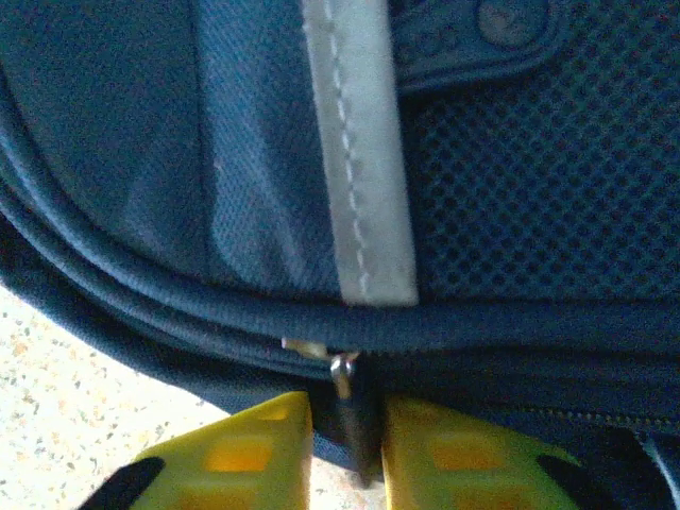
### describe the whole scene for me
A navy blue bag with a mesh panel and a light grey stitched strip fills most of the view. Two yellow gripper fingers come in from the bottom, on either side of a dark pull tab hanging from a metal zipper slider. A pale speckled surface shows at the lower left.

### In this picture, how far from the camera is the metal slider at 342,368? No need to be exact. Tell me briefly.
About 7 cm.

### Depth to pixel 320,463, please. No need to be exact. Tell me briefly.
Roughly 14 cm from the viewpoint.

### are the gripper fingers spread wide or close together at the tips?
The tips are close together, with the dark pull tab between them.

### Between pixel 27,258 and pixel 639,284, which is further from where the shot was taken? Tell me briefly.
Probably pixel 27,258.

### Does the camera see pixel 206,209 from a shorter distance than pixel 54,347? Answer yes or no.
Yes.

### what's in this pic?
A close-up of a dark blue fabric bag with a zipper, with the yellow fingers of a gripper around its zipper pull.

